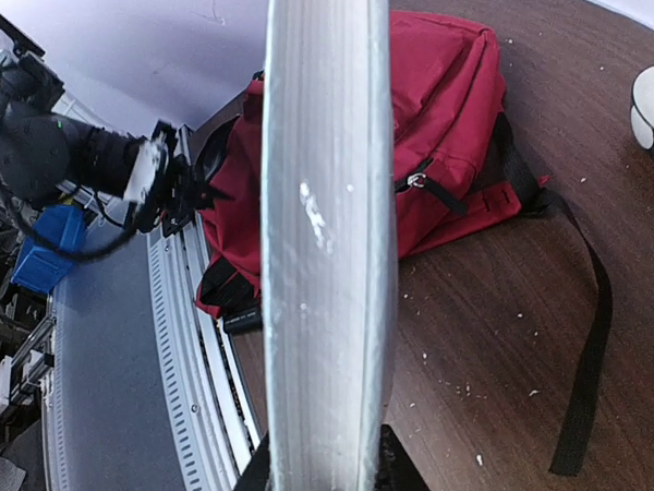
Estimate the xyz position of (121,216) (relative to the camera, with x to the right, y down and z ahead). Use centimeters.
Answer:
(-44.0, -6.1, 70.7)

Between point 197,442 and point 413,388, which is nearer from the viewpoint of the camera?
point 413,388

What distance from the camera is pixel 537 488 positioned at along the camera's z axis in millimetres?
211

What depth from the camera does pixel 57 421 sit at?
21.20 inches

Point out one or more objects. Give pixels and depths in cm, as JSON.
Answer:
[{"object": "bag", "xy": [439, 147], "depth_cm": 31.0}]

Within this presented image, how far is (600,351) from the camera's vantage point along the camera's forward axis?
233mm

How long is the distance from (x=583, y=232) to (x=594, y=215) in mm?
22

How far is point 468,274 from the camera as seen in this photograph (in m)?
0.32

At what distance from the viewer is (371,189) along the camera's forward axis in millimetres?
50

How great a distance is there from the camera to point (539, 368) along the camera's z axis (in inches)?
10.04

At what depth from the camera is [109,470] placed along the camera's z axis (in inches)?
16.42

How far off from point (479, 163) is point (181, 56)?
632 millimetres

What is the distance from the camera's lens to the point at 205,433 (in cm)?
37.6

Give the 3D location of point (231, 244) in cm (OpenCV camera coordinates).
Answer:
(-9.3, 0.0, 35.2)

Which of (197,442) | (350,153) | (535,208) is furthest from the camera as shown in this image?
(197,442)

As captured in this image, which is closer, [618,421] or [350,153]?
[350,153]

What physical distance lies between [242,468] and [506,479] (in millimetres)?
260

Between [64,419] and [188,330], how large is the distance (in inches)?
15.25
